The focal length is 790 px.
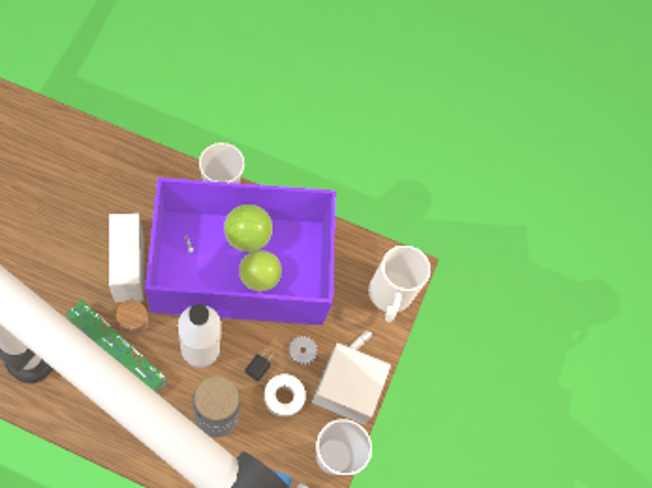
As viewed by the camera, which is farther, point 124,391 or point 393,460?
point 393,460

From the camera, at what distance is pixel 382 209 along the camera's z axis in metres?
2.28

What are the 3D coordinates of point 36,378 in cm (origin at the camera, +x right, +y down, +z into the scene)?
(-47.3, 21.9, 123.5)

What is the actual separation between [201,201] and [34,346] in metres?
0.65

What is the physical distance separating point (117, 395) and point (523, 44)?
6.987 ft

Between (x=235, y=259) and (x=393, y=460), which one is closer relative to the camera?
(x=235, y=259)

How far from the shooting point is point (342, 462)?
127.8 centimetres

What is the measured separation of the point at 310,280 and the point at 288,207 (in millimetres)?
135

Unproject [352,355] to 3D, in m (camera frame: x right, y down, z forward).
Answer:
(0.043, 0.182, 1.285)

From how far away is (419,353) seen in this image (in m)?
2.12

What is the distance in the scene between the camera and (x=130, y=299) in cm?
132.6

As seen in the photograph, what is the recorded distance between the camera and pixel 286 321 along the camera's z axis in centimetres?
135.9

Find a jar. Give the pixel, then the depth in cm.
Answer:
(217, 406), 114.3 cm

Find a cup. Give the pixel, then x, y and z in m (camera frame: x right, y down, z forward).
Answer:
[342, 447], at (0.029, 0.335, 1.287)

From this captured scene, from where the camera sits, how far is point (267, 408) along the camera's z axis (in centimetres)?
129.7

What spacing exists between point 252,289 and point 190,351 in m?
0.19

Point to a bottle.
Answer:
(200,335)

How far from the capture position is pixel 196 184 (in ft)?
4.32

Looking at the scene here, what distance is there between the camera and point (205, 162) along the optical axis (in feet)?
4.53
